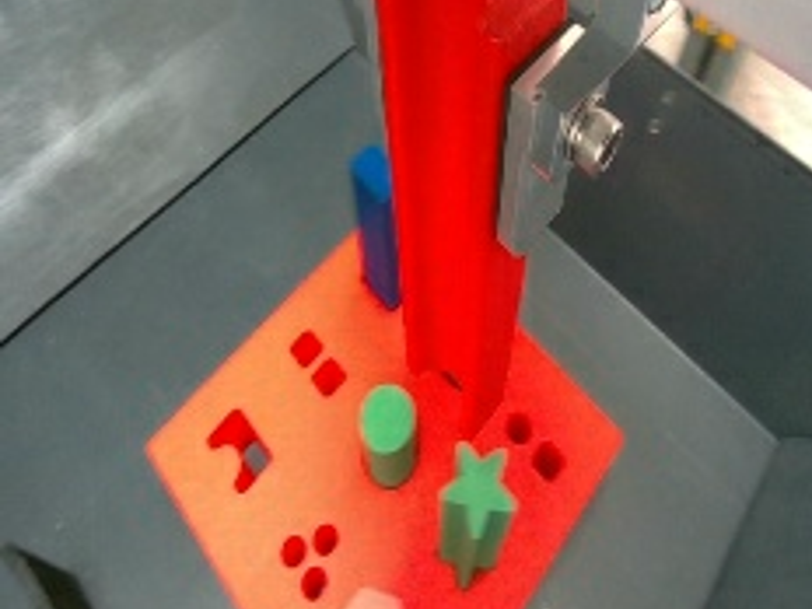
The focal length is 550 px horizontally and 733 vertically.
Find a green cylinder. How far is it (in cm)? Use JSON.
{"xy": [390, 439], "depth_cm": 31.8}
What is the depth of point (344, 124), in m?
0.559
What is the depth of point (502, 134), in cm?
13.1
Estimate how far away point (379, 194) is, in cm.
33.1
